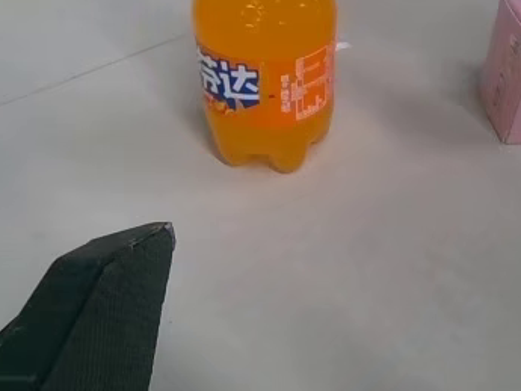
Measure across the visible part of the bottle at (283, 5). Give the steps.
Physical span ≈ 5.4 cm
Edges: (192, 7), (335, 5)
Span in the image = sqrt((335 - 192)^2 + (7 - 5)^2) = 143 px
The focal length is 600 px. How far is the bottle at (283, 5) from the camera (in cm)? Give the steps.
Distance = focal length * physical span / span in the image = 600 * 5.4 / 143 = 22.7 cm
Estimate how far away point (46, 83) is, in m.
0.317
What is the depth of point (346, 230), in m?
0.242
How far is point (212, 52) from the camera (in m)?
0.220
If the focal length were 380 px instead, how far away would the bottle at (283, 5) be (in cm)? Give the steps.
Distance = focal length * physical span / span in the image = 380 * 5.4 / 143 = 14.3 cm
